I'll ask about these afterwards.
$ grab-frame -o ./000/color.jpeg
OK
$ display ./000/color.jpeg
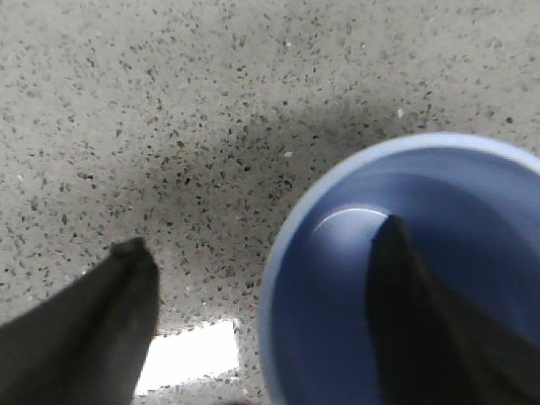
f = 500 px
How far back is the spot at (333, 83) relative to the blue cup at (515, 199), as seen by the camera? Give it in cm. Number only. 9.1
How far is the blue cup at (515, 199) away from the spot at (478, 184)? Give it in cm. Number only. 1.1
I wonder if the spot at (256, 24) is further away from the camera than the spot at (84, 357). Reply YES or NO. YES
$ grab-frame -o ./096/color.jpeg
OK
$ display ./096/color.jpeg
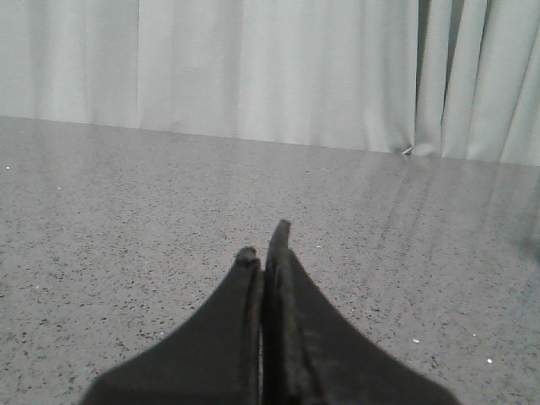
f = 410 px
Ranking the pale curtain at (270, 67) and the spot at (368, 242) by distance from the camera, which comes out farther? pale curtain at (270, 67)
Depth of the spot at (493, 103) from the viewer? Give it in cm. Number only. 78.2
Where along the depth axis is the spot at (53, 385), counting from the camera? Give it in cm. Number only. 20.6
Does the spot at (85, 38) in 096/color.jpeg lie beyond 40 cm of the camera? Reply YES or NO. YES
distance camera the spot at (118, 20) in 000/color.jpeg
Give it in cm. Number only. 21.3
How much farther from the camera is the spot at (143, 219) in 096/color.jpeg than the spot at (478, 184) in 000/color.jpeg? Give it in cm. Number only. 27.3
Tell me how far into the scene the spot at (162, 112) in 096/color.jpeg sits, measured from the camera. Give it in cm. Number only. 76.8
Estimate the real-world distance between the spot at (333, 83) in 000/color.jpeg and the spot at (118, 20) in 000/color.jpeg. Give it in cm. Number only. 9.7
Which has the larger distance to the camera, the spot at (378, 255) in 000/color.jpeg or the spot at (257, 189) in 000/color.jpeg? spot at (257, 189) in 000/color.jpeg
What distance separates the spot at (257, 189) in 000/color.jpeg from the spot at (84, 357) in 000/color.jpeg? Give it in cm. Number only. 13.3
